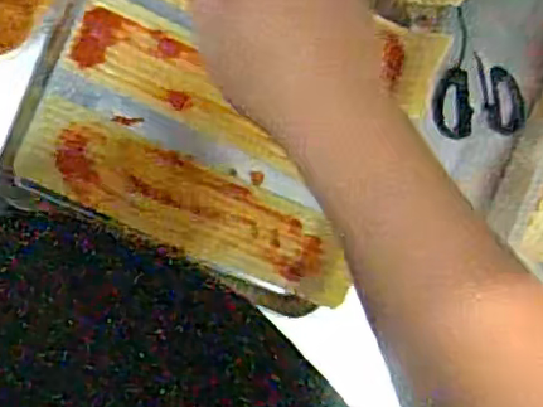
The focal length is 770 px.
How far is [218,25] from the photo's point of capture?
36.6cm

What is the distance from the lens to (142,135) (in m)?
0.627

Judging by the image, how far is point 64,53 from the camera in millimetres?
590

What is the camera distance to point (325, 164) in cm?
38.1

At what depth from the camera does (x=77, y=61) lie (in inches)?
23.42

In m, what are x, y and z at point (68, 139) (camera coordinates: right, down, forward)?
(-0.168, -0.053, 0.606)

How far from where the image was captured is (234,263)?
2.149ft

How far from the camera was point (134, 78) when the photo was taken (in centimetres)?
61.5

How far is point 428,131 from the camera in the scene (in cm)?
67.9

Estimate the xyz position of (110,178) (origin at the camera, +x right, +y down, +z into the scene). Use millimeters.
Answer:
(-137, -22, 624)

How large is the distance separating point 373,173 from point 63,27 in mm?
317

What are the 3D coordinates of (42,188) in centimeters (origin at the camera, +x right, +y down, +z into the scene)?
(-18.7, -1.3, 60.0)

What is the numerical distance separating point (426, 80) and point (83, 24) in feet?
0.958

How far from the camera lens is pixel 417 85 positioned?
0.672m
